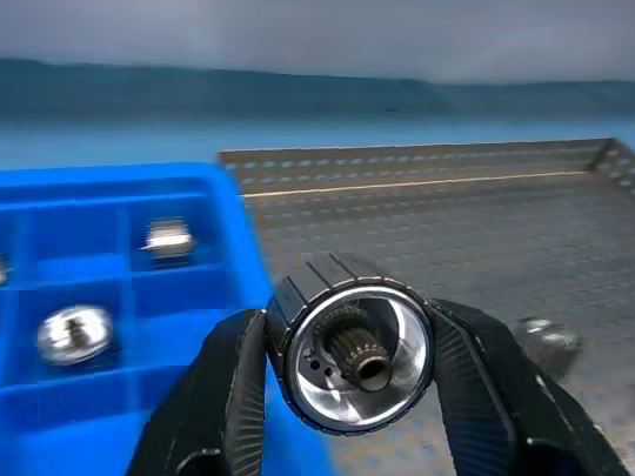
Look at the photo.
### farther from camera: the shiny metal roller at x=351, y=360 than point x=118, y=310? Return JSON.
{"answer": false}

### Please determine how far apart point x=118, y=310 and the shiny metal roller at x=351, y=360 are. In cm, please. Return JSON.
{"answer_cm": 19.2}

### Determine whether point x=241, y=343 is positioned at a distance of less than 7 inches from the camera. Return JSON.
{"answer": true}

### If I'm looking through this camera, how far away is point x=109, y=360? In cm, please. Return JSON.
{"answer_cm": 23.1}

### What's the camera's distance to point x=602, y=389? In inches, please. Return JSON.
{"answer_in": 11.2}

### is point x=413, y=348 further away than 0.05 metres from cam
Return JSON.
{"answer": true}

